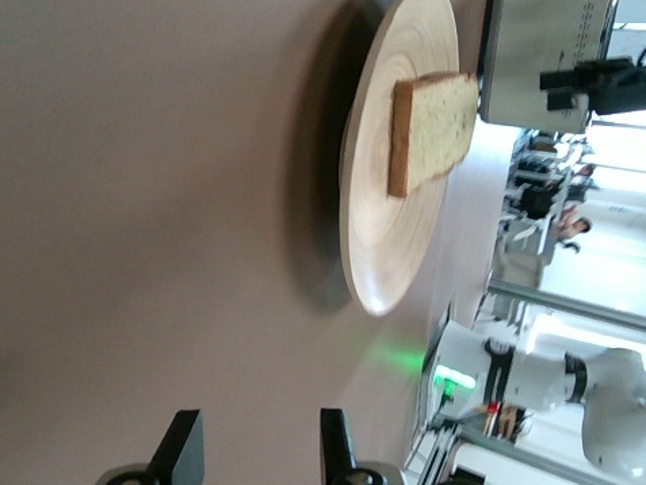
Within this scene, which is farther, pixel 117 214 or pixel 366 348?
pixel 366 348

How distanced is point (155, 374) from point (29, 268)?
0.110 metres

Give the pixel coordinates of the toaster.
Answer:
[549,46]

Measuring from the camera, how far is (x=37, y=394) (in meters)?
0.220

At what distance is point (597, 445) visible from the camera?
0.958m

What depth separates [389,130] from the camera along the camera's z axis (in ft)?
1.605

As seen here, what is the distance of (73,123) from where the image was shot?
8.20 inches

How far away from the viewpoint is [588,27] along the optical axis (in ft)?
2.565

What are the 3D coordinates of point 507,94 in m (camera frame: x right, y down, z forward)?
(0.303, -0.245, 0.880)

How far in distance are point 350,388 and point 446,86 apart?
0.356 m

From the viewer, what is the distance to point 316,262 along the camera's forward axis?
45.8 centimetres

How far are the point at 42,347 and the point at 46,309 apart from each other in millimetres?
17

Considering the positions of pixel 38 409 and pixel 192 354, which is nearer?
pixel 38 409

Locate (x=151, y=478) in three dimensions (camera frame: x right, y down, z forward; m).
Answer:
(-0.040, 0.054, 0.118)

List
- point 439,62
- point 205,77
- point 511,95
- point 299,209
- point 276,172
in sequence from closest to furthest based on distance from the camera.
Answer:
point 205,77, point 276,172, point 299,209, point 439,62, point 511,95

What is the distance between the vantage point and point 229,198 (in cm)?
32.0

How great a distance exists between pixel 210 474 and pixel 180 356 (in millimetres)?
115

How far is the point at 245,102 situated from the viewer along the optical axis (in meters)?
0.313
